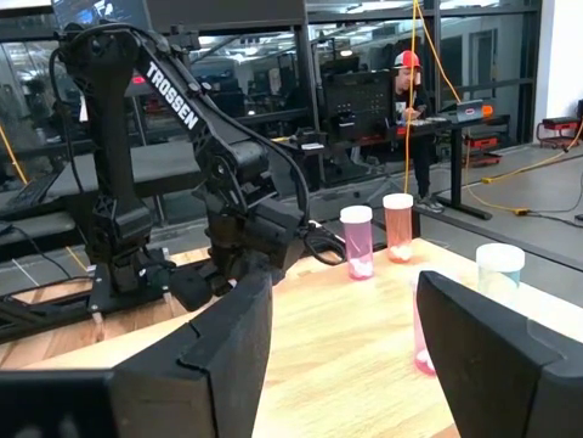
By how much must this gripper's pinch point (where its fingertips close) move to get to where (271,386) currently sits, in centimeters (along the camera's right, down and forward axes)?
(-2.9, 8.4, 13.2)

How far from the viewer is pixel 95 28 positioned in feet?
1.590

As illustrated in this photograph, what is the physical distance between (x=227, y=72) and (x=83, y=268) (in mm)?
2994

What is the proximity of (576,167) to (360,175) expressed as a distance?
2.213 m

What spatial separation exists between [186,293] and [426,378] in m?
0.384

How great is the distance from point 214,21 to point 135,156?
2.314 meters

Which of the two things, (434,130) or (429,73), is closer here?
(434,130)

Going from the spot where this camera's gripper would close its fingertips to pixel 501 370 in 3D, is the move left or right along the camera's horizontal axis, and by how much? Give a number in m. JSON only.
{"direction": "right", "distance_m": 0.019}

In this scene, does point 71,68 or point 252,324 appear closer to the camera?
point 252,324

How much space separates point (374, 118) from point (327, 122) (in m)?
0.312

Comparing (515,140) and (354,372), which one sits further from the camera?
(515,140)

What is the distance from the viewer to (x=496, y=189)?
3428 millimetres

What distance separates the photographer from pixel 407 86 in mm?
2619

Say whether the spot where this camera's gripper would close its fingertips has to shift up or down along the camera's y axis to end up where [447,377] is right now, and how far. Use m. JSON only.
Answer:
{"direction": "down", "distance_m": 0.017}

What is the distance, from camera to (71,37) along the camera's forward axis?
0.492m

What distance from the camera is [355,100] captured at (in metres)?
2.300

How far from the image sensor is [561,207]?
2866 mm

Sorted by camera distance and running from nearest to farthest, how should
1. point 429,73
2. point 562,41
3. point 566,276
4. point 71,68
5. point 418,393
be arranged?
point 418,393 → point 71,68 → point 566,276 → point 429,73 → point 562,41

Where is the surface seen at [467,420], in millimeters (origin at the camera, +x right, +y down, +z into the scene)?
(36, 41, 78)

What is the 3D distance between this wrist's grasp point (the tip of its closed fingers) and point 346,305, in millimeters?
212

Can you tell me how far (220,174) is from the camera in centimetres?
48.2

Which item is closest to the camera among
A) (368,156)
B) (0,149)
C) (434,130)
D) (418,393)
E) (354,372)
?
(418,393)

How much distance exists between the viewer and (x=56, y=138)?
315.8cm

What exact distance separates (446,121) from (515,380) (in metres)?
2.769

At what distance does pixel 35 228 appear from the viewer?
0.937 m

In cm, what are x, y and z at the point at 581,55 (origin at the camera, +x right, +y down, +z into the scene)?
(337.7, -190.8, 433.4)

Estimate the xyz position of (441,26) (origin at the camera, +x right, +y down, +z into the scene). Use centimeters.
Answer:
(158.5, -203.5, 402.8)
